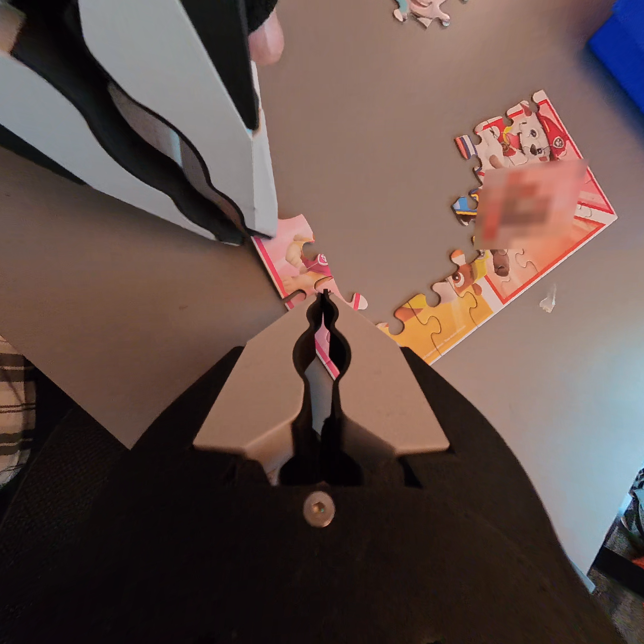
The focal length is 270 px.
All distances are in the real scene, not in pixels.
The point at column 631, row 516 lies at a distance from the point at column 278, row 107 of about 179.2cm.
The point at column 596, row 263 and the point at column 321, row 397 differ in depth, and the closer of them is the point at column 321, row 397.
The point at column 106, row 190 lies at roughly 10.1cm from the camera.
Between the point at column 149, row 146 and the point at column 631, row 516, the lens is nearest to the point at column 149, row 146.
